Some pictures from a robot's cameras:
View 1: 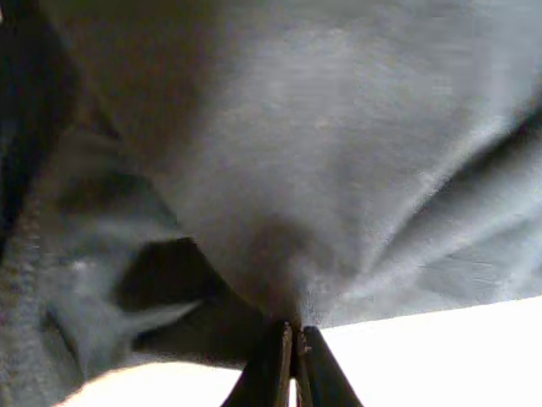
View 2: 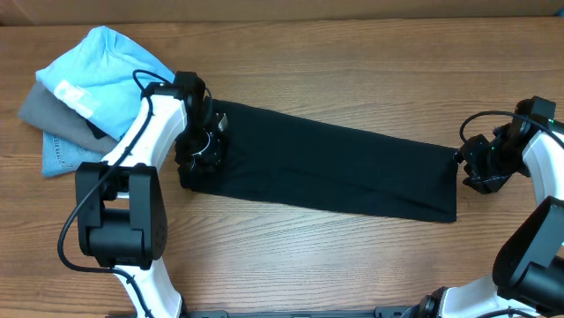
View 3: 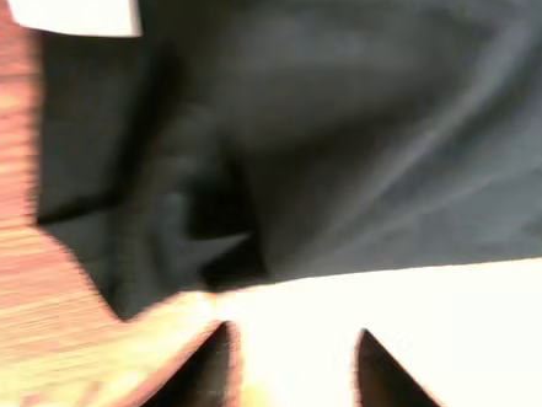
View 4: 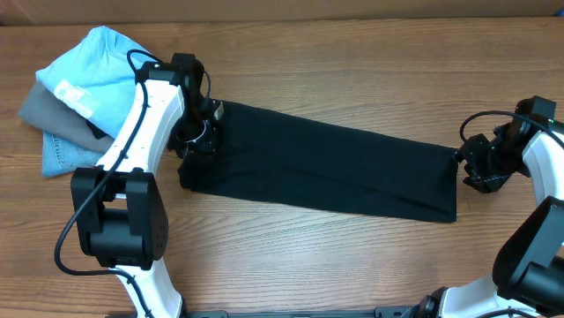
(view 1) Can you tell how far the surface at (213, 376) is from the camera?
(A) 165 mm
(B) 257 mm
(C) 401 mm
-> (A) 165 mm
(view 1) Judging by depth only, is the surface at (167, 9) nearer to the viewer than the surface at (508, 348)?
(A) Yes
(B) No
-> (A) Yes
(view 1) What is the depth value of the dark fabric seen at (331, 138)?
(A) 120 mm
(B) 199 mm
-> (A) 120 mm
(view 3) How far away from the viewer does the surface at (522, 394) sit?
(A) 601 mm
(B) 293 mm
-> (B) 293 mm
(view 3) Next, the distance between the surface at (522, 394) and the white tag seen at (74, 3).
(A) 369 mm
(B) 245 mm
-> (A) 369 mm
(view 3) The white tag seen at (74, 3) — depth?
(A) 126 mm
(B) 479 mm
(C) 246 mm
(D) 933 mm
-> (A) 126 mm
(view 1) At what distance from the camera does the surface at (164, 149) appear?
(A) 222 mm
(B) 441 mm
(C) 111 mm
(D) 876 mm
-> (C) 111 mm
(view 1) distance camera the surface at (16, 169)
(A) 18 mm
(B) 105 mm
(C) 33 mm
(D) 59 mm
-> (B) 105 mm
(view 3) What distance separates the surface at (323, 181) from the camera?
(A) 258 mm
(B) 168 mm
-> (B) 168 mm
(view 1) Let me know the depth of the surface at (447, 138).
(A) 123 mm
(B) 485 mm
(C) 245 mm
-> (A) 123 mm
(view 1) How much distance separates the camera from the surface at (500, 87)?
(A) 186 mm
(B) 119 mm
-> (B) 119 mm
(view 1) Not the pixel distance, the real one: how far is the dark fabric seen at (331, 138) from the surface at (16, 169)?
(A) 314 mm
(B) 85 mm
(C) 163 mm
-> (B) 85 mm
